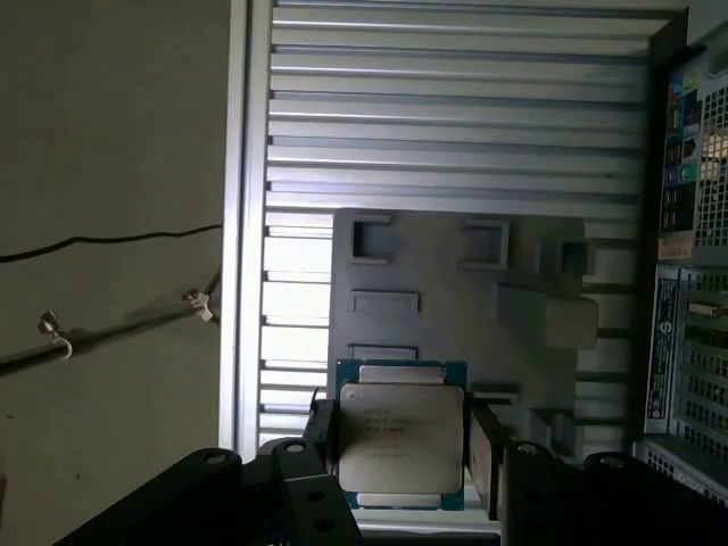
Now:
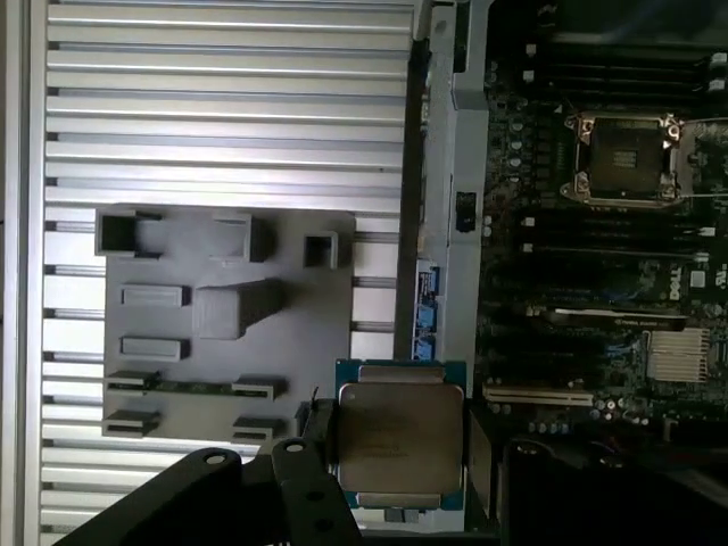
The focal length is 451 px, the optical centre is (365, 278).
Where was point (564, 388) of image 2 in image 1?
out of view
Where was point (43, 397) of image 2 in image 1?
[259, 405]
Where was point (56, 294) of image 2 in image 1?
[272, 300]
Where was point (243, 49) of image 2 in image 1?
[474, 53]
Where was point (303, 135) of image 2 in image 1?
[534, 142]
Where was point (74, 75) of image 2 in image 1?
[299, 78]
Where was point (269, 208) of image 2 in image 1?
[500, 214]
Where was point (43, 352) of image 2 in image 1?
[260, 360]
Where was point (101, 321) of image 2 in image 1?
[324, 329]
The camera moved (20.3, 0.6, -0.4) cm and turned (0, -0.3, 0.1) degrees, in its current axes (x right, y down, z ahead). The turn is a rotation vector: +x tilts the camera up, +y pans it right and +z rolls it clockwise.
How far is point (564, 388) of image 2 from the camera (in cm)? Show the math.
In image 1: out of view, so can't triangulate
Depth by eye ≈ 36.8 cm
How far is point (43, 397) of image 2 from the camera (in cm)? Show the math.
In image 1: (259, 405)
Lens distortion: small
With the camera's turn undone = (259, 405) rotated by (0, 0.3, -0.1) degrees = (262, 405)
Shift in x = 262 - 43 = 219 px
Pixels from centre = 262 - 365 = -103 px
Depth = (focal length × move right - pixels from centre × move ahead) / shift = (451 × 20.3 - (-103) × (-0.4)) / 219 = (9155.3 - 41.2) / 219 = 9114.1 / 219 = 41.6 cm
